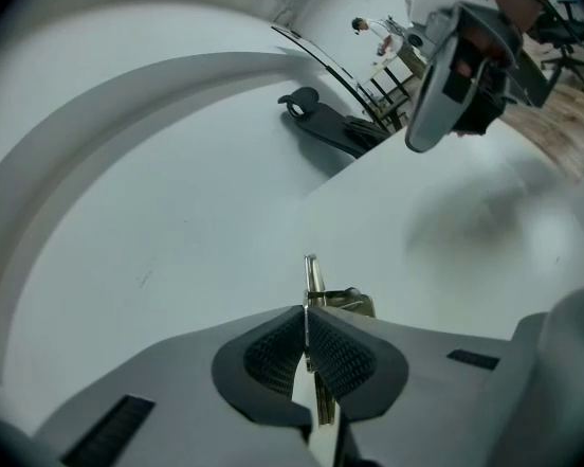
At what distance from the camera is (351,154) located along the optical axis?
2.496ft

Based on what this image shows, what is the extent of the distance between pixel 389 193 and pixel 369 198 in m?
0.048

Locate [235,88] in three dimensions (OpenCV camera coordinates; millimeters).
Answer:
(-327, -797, 677)

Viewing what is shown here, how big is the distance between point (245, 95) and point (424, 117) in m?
0.972

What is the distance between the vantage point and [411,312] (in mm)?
136

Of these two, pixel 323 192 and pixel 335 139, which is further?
pixel 335 139

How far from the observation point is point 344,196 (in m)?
0.403

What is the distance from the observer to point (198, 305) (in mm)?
360

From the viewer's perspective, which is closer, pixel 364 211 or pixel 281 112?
pixel 364 211

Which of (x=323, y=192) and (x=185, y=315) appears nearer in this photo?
(x=185, y=315)

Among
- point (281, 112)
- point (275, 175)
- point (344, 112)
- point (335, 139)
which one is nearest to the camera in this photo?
point (275, 175)

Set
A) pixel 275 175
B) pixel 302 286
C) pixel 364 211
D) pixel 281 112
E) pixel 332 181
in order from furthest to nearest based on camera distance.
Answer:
pixel 281 112 > pixel 275 175 > pixel 332 181 > pixel 302 286 > pixel 364 211

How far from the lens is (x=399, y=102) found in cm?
73.9

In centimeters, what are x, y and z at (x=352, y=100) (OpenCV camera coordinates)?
(103.1, -234.8, 217.9)

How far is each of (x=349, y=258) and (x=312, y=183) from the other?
1.897ft

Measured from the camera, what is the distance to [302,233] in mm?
484

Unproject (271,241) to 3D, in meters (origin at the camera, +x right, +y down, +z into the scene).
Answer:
(-0.070, 0.029, 0.538)

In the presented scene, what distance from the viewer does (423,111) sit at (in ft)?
0.289

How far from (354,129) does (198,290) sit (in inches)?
39.18

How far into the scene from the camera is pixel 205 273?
0.395m

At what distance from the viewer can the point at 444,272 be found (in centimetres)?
12.6

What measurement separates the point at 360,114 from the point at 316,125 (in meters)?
2.084

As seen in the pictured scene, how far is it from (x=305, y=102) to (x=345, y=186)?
2.222 feet
